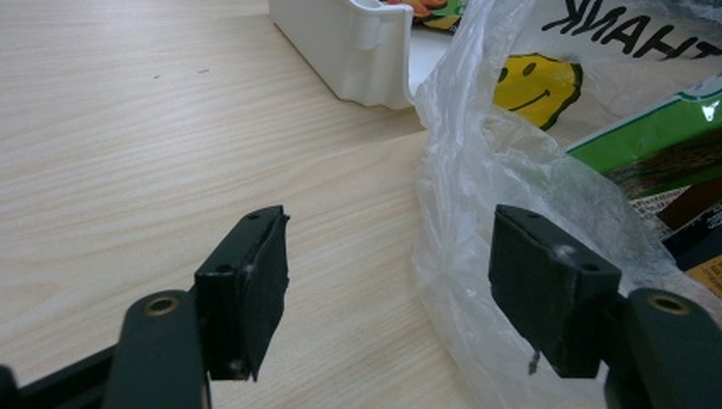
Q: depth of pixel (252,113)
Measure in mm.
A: 262 mm.
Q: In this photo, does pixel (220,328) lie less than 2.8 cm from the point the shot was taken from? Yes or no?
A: No.
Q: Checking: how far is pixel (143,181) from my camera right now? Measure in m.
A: 0.208 m.
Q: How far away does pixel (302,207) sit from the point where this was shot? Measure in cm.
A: 21.4 cm.
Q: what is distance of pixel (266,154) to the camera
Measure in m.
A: 0.238 m.
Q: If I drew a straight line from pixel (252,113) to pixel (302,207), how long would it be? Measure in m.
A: 0.093 m.
